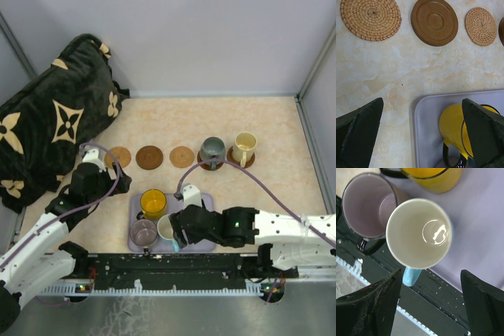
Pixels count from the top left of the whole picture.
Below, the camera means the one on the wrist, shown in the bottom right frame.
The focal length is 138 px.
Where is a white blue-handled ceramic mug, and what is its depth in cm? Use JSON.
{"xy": [418, 232], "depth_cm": 24.5}
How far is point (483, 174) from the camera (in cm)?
22.7
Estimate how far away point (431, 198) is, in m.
0.253
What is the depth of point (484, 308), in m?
0.080
